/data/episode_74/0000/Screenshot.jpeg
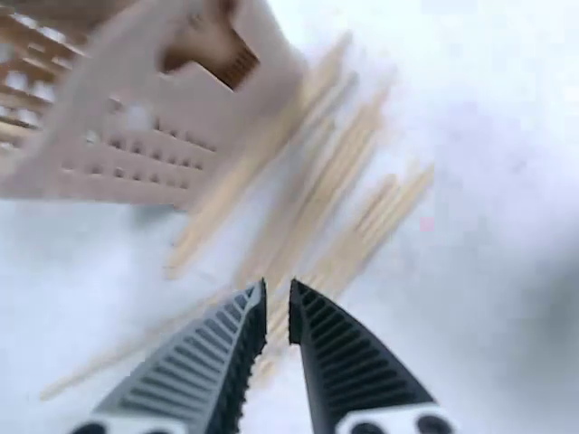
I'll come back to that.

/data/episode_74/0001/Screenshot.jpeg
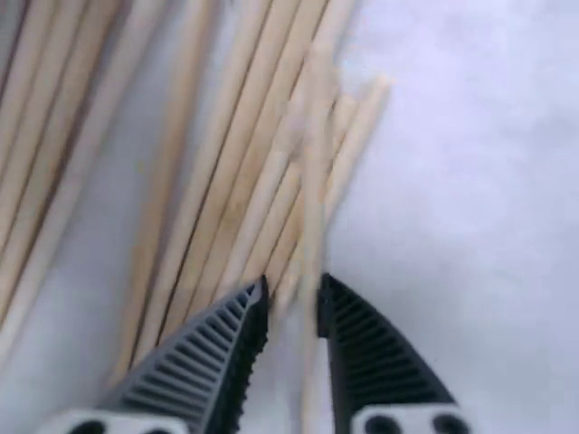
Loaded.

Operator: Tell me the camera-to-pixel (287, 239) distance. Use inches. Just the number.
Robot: 5.8
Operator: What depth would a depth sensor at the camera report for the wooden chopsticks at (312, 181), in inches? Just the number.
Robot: 5.5
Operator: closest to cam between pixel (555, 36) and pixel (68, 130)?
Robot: pixel (555, 36)
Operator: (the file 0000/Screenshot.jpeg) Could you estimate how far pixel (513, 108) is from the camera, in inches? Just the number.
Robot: 9.4
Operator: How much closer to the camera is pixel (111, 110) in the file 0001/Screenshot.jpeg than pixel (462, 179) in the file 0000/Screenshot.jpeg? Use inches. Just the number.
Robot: 4.4
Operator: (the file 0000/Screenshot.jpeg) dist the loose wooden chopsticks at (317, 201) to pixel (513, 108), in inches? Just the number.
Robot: 4.9
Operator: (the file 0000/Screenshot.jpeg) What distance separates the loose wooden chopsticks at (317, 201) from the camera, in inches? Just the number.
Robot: 10.3
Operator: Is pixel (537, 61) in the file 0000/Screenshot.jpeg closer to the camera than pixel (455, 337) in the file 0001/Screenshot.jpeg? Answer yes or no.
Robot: no
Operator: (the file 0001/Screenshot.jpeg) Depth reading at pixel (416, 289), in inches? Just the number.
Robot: 5.2
